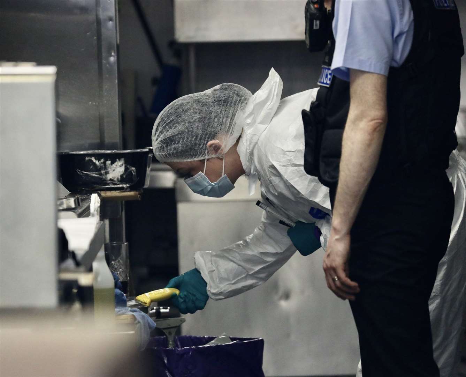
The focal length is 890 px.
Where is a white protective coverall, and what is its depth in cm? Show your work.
Position in the image: (278, 184)
Endpoints: (244, 291), (293, 95)
Apparent size = sqrt((293 - 244)**2 + (291 - 95)**2) = 202 px
Actual size ~ 56.7 cm
Distance = focal length * actual size / apparent size = 890 * 56.7 / 202 = 249.8 cm
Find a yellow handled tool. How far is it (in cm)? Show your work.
Position in the image: (152, 297)
Endpoints: (126, 305), (177, 289)
Apparent size = sqrt((177 - 126)**2 + (305 - 289)**2) = 53 px
Actual size ~ 14.6 cm
Distance = focal length * actual size / apparent size = 890 * 14.6 / 53 = 245.2 cm
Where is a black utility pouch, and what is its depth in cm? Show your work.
Position in the image: (313, 137)
Endpoints: (311, 175), (314, 102)
Apparent size = sqrt((314 - 311)**2 + (175 - 102)**2) = 73 px
Actual size ~ 17.6 cm
Distance = focal length * actual size / apparent size = 890 * 17.6 / 73 = 214.6 cm
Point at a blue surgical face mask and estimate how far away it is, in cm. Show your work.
Position in the image: (208, 186)
Endpoints: (184, 181), (234, 185)
Apparent size = sqrt((234 - 184)**2 + (185 - 181)**2) = 50 px
Actual size ~ 14.7 cm
Distance = focal length * actual size / apparent size = 890 * 14.7 / 50 = 261.7 cm
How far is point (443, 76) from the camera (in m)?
2.04
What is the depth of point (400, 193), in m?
2.06
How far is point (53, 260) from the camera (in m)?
1.61
